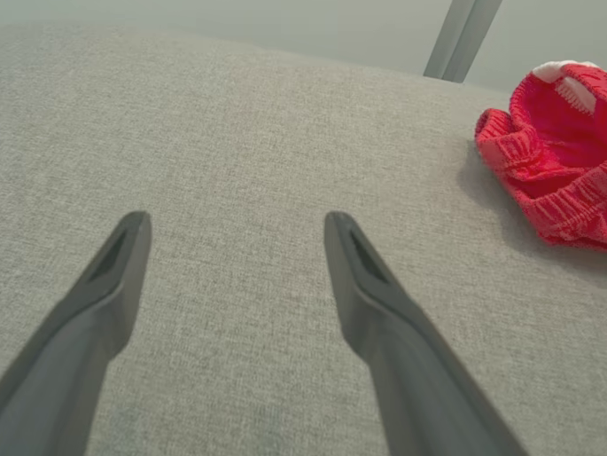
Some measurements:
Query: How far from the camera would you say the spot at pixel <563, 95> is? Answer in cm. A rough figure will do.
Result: I'd say 25 cm.
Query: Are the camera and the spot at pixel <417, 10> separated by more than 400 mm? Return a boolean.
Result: True
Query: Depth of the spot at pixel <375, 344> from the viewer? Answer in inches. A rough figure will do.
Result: Estimated at 3 in.
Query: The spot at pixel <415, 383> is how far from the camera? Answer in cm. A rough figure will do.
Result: The spot at pixel <415, 383> sits about 7 cm away.
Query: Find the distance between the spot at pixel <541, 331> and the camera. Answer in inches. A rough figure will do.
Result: The camera is 8 in from the spot at pixel <541, 331>.
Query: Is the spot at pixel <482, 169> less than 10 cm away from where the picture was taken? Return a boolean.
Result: False
